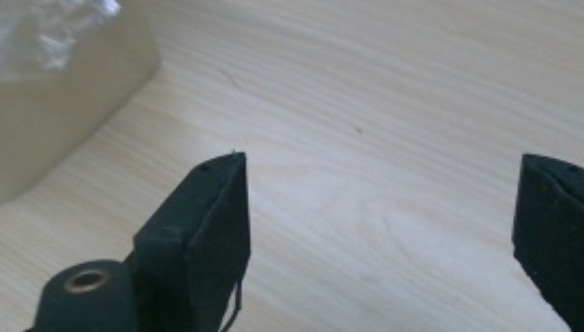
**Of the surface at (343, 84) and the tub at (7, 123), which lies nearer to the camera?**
The tub at (7, 123) sits closer.

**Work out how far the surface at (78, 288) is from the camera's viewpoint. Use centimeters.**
It's about 7 cm away.

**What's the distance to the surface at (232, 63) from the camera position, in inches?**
The depth is 12 in.

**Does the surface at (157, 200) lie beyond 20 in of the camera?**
no

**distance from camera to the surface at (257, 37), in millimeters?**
Around 319 mm.

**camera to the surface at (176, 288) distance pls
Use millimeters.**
That's 71 mm.

